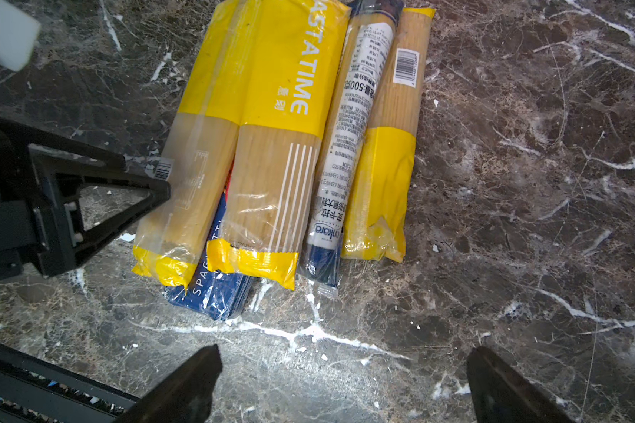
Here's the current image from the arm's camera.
Query: When listing objects in order starting from the image's left edge, does the yellow-ended spaghetti pack seen at column 262, row 77 come before or after the gripper?
Result: Before
Query: If the picture loses rows of pixels from its bottom, does the yellow-ended spaghetti pack seen at column 262, row 77 outlast the blue pack seen at column 215, row 295?
Result: Yes
Query: If the image is revealed gradually from the bottom up, which of the blue pack seen at column 215, row 295 or the yellow-ended spaghetti pack seen at column 262, row 77 appears first?
Result: The blue pack
Query: In the picture, is moving to the blue pack seen at column 215, row 295 from the centre a move away from or towards the right edge?
Result: Away from
Query: Should someone who says the yellow-ended spaghetti pack seen at column 262, row 77 appears right of the gripper in the wrist camera view be corrected?
Result: Yes
